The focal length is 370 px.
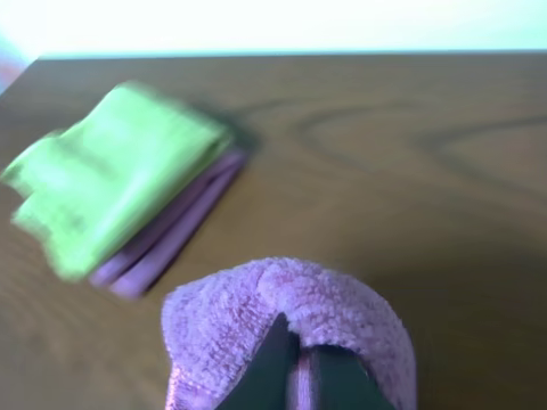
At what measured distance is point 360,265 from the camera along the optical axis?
0.241 meters

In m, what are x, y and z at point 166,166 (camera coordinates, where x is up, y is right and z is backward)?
(0.029, -0.080, -0.285)

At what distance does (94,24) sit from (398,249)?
55.2 centimetres

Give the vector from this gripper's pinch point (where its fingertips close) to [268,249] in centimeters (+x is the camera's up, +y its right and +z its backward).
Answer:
(0.1, -1.0, -18.1)

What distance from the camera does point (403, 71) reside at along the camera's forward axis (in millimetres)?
319

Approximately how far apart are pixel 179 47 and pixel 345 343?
503 mm

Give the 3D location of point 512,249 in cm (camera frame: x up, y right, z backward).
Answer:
(-2.7, 14.1, -20.8)

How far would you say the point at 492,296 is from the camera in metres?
0.200

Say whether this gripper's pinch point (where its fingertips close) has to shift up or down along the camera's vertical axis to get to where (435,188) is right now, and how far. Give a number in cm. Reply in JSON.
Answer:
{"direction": "up", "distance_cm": 4.6}

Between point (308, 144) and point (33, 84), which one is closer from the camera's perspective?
point (308, 144)

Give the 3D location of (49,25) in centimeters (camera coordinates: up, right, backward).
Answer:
(28.9, -35.9, -61.4)

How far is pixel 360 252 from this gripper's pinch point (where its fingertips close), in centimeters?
16.0

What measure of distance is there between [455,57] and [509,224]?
16.5cm

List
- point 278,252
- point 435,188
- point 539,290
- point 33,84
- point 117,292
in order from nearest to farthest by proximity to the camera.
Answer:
1. point 539,290
2. point 435,188
3. point 278,252
4. point 117,292
5. point 33,84

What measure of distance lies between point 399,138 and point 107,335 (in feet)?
0.894

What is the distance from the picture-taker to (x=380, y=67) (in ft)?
1.090

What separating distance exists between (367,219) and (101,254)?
0.609 ft

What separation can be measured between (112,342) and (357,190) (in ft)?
0.713

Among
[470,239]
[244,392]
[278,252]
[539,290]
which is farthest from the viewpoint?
[278,252]

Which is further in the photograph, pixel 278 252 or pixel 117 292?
pixel 117 292

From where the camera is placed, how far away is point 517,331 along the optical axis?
186mm

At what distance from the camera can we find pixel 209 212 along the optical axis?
0.319 metres

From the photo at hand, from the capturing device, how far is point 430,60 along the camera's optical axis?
31.3cm

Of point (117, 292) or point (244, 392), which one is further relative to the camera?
point (117, 292)

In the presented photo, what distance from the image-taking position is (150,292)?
298mm

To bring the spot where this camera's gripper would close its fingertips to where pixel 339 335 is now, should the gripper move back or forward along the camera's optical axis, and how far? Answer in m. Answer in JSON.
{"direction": "back", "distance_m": 0.020}

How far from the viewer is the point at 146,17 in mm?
489
